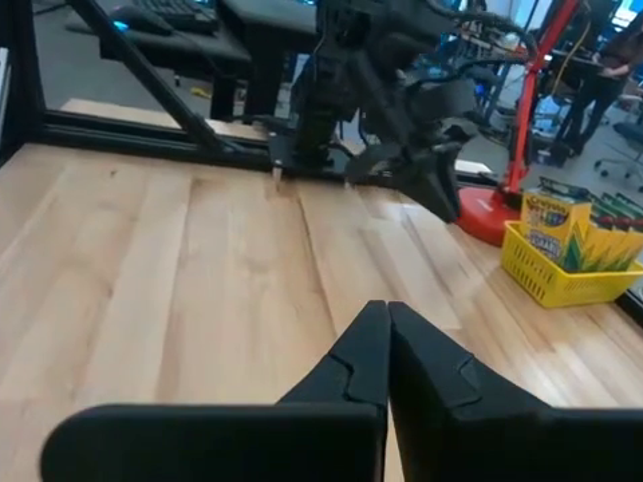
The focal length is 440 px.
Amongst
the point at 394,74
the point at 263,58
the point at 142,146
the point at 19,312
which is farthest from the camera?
the point at 263,58

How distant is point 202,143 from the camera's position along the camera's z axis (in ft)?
1.965

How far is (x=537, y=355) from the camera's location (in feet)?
1.354

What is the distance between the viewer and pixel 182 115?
0.573 m

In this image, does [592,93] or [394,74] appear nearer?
[394,74]

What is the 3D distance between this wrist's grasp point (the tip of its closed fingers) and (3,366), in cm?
30.0

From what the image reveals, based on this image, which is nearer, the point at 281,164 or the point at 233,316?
the point at 233,316

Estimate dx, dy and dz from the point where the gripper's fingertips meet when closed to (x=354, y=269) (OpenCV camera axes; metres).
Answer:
(0.018, 0.012, 0.365)

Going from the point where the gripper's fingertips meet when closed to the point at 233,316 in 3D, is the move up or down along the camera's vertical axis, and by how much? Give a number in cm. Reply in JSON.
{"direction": "down", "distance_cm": 4.5}

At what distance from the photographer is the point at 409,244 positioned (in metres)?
0.548

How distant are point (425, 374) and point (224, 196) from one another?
1.663 ft

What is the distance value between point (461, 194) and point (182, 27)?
2.566 feet

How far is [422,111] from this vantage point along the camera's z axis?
0.425 meters

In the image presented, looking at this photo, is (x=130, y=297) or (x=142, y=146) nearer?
(x=130, y=297)

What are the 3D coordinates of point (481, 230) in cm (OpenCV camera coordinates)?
(22.6, -1.4, 59.7)

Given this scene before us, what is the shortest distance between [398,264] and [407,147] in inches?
5.56

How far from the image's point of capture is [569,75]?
13.227 ft

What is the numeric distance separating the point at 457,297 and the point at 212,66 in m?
0.802

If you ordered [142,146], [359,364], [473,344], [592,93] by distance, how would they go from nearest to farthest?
[359,364] → [473,344] → [142,146] → [592,93]

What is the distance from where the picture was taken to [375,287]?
0.455 m

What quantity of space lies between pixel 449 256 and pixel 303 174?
0.784 feet

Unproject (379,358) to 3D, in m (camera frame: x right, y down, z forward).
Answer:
(0.010, 0.020, 0.073)

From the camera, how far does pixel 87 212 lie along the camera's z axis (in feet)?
1.512

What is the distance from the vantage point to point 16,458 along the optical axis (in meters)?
0.250

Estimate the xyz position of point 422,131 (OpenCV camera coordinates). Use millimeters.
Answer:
(103, -111, 436)

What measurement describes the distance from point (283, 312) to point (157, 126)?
1.252 ft

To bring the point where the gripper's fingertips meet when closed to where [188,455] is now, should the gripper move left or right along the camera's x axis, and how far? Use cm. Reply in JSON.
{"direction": "left", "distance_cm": 2.9}
